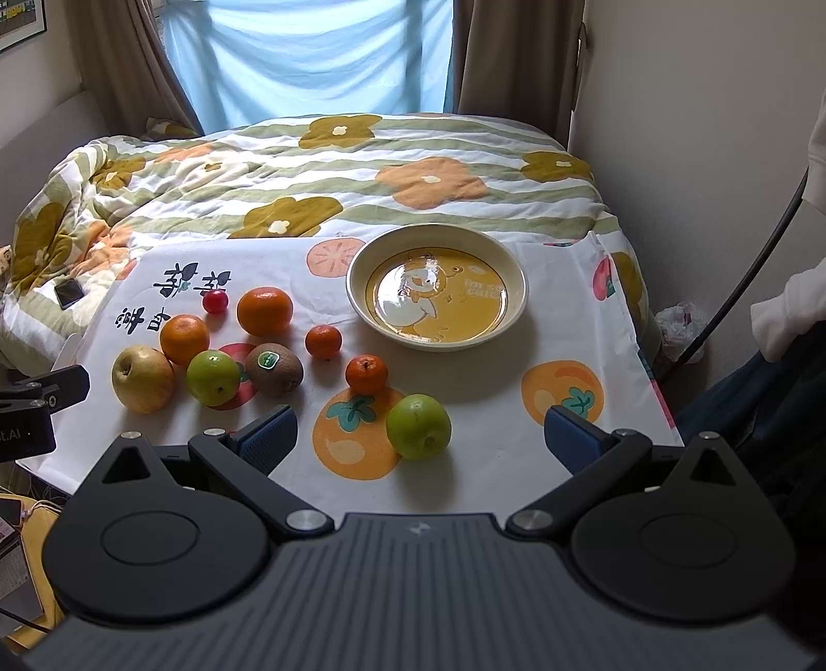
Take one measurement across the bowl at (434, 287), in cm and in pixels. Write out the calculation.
Actual size: about 19.6 cm
Edges: (346, 287), (527, 287)
Apparent size = 527 - 346 = 181 px
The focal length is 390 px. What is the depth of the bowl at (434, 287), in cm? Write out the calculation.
Distance = focal length * actual size / apparent size = 390 * 19.6 / 181 = 42.2 cm
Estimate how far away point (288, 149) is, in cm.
113.8
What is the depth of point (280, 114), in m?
1.495
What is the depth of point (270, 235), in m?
0.829
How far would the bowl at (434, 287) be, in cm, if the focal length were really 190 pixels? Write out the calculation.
Distance = focal length * actual size / apparent size = 190 * 19.6 / 181 = 20.6 cm
